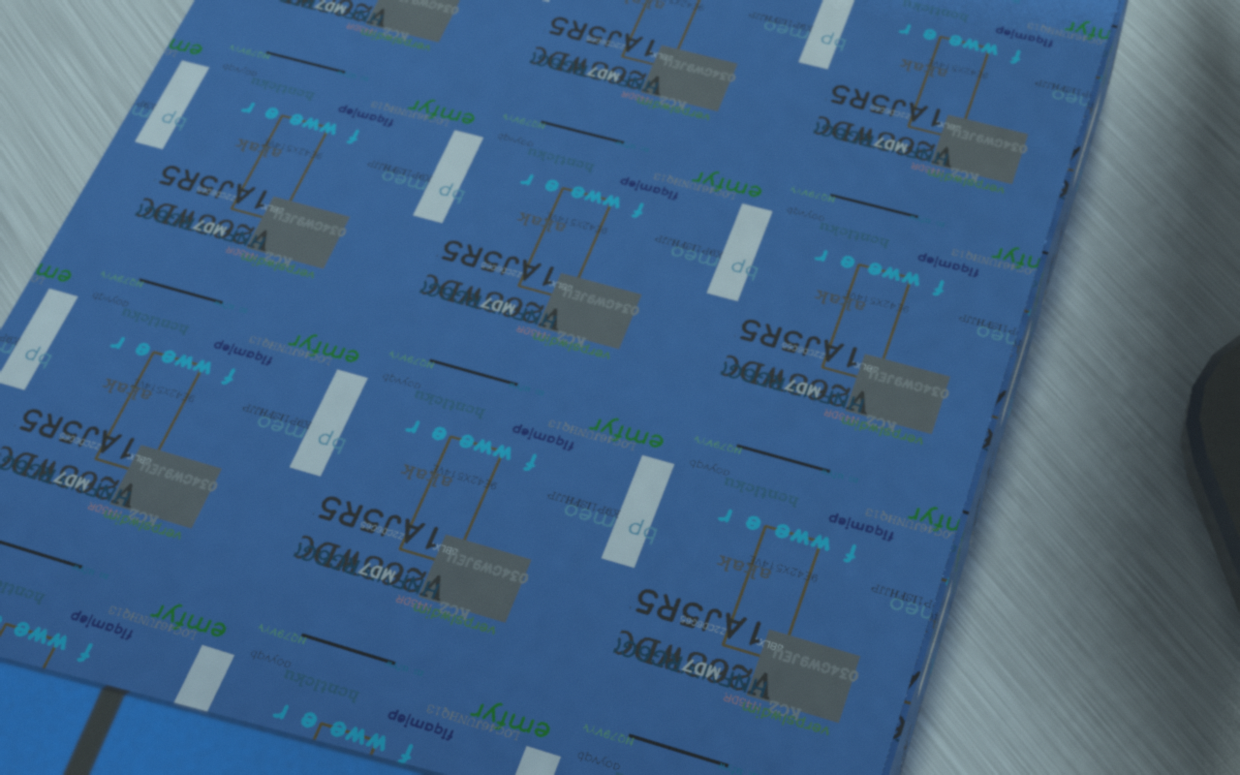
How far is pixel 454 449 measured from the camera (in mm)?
377

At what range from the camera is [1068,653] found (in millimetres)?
393

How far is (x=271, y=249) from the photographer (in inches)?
15.76

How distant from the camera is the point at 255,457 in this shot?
377mm

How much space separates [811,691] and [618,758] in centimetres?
3.1

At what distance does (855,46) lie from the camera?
42.1 centimetres

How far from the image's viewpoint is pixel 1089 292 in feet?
1.421

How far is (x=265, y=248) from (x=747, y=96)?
0.296 feet

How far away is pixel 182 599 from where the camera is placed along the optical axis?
36.4 centimetres

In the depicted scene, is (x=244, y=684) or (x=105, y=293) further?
(x=105, y=293)

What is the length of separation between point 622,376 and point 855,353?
0.039m

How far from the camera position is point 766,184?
1.328 ft

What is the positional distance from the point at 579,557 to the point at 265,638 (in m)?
0.051

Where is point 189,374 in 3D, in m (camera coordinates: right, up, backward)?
(-0.072, 0.002, -0.387)

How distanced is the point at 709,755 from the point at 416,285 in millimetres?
100

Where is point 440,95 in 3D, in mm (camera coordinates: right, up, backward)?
(-32, 53, -418)

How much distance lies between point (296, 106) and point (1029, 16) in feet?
0.442

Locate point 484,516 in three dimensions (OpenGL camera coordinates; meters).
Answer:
(-0.022, -0.021, -0.370)

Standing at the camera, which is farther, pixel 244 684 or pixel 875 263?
pixel 875 263

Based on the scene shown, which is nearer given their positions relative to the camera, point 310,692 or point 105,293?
point 310,692

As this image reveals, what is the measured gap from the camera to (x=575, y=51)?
1.386ft
